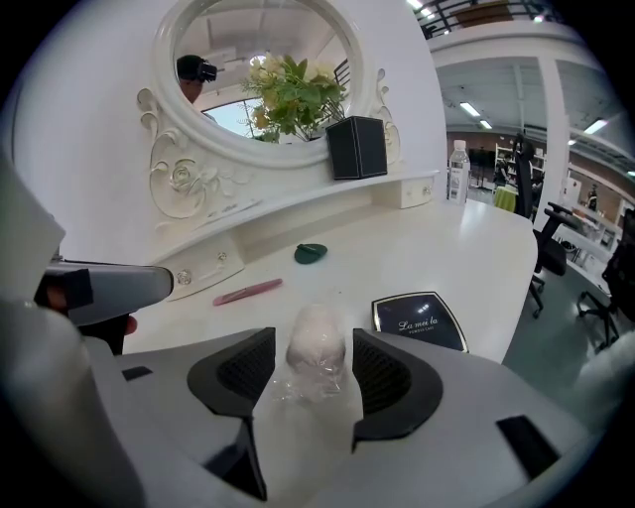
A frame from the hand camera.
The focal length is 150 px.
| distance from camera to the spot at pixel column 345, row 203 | 40 centimeters. |
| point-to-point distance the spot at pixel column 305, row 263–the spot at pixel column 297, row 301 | 7 centimeters. |
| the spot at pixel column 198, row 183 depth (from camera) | 23 centimeters. |
